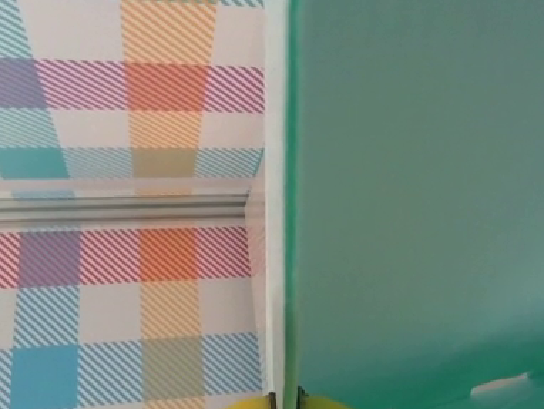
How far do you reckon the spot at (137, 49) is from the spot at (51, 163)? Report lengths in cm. around 26.3 cm
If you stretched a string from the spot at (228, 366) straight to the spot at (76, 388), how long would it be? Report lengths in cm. around 21.3 cm
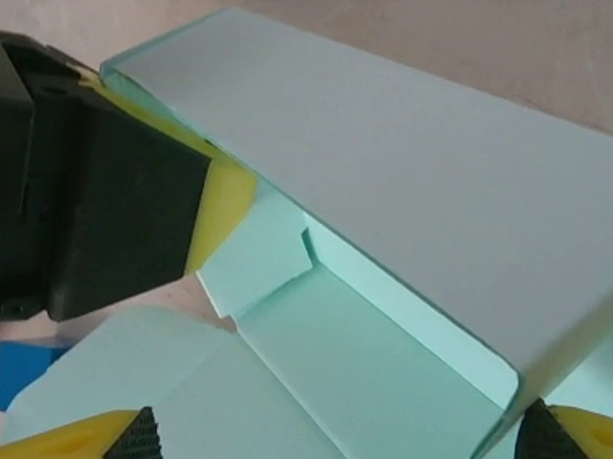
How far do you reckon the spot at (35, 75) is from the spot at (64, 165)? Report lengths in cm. around 2.4 cm
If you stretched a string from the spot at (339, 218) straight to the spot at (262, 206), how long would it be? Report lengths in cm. around 11.0 cm
